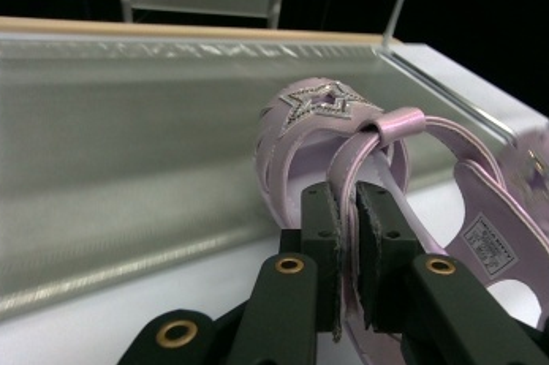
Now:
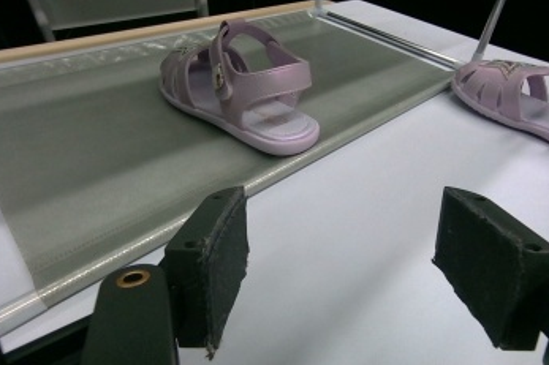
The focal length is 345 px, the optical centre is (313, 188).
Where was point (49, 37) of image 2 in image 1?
[127, 13]
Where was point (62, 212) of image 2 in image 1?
[56, 209]
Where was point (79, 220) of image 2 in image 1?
[70, 223]
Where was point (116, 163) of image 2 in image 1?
[130, 167]
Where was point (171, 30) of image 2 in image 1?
[232, 36]
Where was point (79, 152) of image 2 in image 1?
[98, 145]
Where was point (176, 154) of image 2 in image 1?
[194, 171]
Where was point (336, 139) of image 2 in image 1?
hidden
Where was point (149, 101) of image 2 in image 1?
[186, 106]
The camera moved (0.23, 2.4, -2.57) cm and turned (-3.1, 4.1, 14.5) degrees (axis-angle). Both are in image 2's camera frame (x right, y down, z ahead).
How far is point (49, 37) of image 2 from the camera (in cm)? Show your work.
Same point in image 1: (127, 13)
Lens distortion: small
With the camera's turn undone = (127, 13) rotated by (3.1, -4.1, -14.5) degrees = (44, 40)
Shift in x = 44 − 49 = -5 px, too small to triangulate
Estimated depth ≈ 140.7 cm
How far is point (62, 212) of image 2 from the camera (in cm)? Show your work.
Same point in image 1: (56, 209)
Lens distortion: small
With the camera's turn undone = (56, 209) rotated by (3.1, -4.1, -14.5) degrees = (30, 261)
Shift in y = 261 − 212 = 49 px
Pixels from centre = 261 − 188 = 73 px
Depth = (focal length × move down − pixels from centre × move ahead) / shift = (345 × 2.4 − 73 × (-2.57)) / 49 = (828 − (-187.61)) / 49 = 1015.61 / 49 = 20.7 cm
